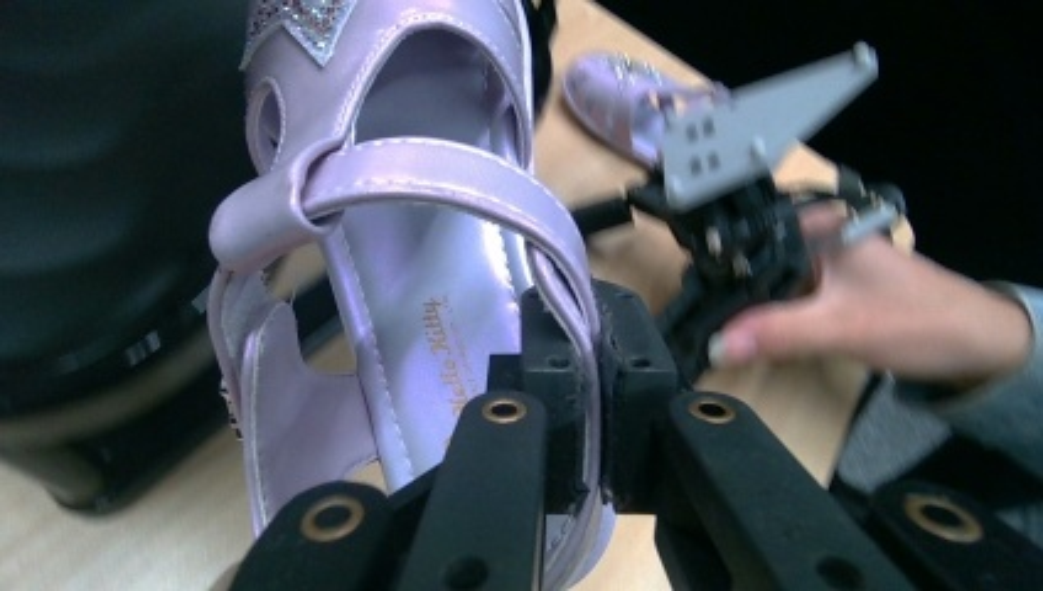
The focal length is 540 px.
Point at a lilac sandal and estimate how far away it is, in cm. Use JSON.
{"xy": [621, 94], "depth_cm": 37.6}
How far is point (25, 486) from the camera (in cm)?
20.5
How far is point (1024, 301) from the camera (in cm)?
26.2
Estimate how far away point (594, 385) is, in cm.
9.0
